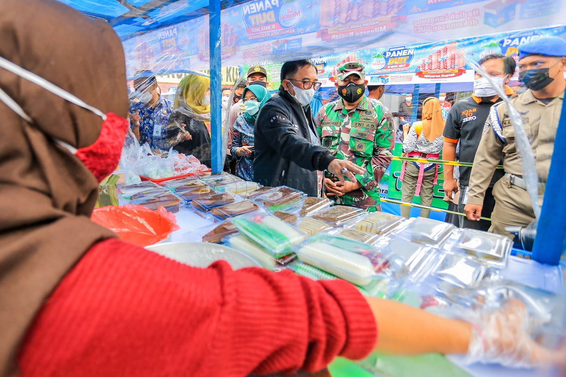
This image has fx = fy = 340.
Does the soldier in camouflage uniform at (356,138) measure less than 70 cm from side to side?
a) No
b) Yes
b)
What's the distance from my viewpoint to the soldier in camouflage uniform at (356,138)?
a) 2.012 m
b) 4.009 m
a)
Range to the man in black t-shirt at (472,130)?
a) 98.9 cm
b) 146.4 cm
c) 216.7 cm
c)
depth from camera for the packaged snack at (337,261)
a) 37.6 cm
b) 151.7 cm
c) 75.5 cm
c)
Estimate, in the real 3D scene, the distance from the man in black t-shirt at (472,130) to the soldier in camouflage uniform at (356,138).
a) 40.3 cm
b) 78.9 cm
b)
